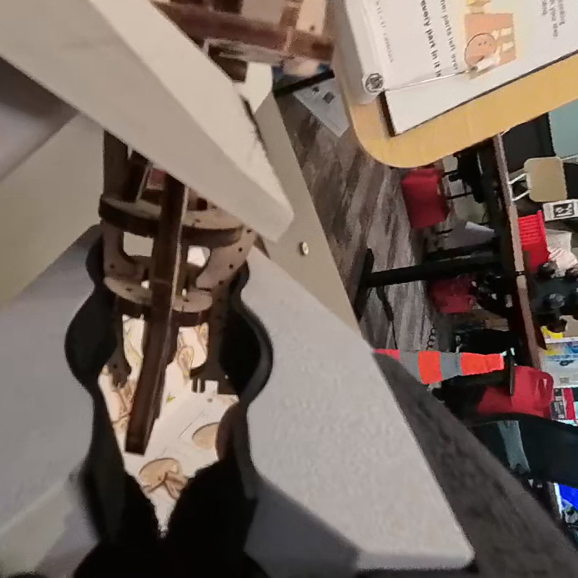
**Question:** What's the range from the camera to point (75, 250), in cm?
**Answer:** Its depth is about 11.5 centimeters.

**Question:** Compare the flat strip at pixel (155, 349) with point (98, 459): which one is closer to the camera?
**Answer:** point (98, 459)

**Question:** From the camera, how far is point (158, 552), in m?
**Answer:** 0.262 meters, roughly.

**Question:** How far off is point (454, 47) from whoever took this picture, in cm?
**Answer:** It's about 40.7 centimeters away.

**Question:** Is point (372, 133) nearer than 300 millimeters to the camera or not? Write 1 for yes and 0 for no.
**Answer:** 0

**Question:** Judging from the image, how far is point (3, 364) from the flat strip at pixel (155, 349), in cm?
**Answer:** It's about 2.8 centimeters.

